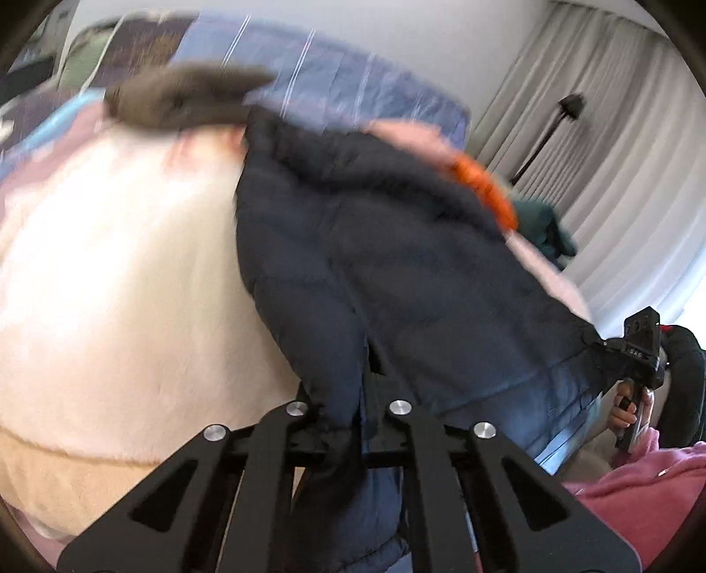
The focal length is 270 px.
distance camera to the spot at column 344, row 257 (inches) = 8
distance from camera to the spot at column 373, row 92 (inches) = 40
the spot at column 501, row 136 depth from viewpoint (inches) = 55
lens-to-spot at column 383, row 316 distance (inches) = 7
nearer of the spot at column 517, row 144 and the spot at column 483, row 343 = spot at column 483, row 343
